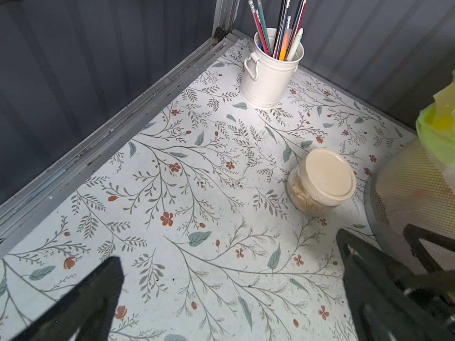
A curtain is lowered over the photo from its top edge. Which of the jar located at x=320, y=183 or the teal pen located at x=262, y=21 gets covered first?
The teal pen

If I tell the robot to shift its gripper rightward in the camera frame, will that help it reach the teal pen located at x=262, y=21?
Yes

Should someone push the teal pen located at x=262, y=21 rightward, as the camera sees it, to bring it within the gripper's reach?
No

